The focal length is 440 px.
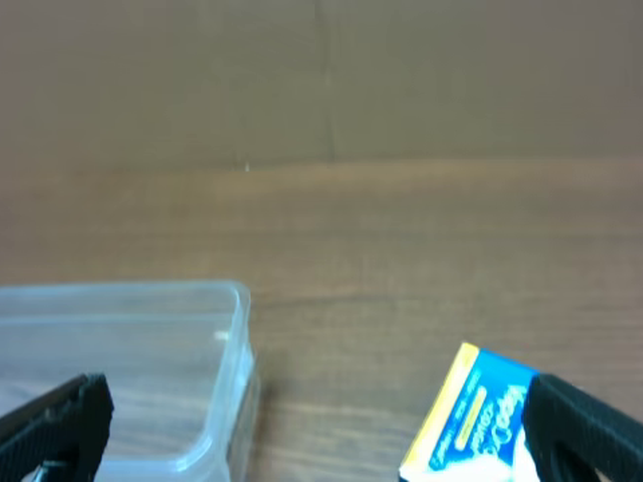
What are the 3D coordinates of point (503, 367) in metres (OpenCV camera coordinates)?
(0.129, 0.090, 0.311)

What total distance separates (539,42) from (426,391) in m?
0.415

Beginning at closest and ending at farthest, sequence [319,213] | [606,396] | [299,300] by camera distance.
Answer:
[606,396]
[299,300]
[319,213]

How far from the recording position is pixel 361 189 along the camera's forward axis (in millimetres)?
561

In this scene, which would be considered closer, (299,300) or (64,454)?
(64,454)

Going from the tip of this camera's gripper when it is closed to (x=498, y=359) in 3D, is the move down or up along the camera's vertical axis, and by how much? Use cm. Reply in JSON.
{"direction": "down", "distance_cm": 5.1}

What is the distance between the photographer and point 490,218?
0.486m

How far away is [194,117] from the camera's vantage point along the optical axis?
24.14 inches

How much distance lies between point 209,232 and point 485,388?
357 mm

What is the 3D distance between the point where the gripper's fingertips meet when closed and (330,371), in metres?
0.274

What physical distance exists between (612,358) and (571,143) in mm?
331

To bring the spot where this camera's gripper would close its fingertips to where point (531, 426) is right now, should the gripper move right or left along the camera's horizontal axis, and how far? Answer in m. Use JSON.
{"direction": "right", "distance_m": 0.047}

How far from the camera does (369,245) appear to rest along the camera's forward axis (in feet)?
1.557

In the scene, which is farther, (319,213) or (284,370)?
(319,213)

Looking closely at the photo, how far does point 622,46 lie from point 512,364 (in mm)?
407

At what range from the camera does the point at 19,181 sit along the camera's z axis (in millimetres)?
704

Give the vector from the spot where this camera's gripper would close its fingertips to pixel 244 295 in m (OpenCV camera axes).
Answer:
(-0.051, 0.003, 0.206)

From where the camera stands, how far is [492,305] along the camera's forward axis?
1.285ft

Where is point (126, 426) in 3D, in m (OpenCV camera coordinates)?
(-0.155, 0.148, 0.340)

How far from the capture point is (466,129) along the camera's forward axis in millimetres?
576

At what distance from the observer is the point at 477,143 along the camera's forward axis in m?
0.586

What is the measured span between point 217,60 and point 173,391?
410mm

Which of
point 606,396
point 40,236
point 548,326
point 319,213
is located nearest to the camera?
point 606,396

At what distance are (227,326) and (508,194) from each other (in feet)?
1.194

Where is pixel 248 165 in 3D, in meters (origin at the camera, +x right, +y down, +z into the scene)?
(-0.110, -0.113, 0.649)

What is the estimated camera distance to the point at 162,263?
493 mm

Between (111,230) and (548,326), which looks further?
(111,230)
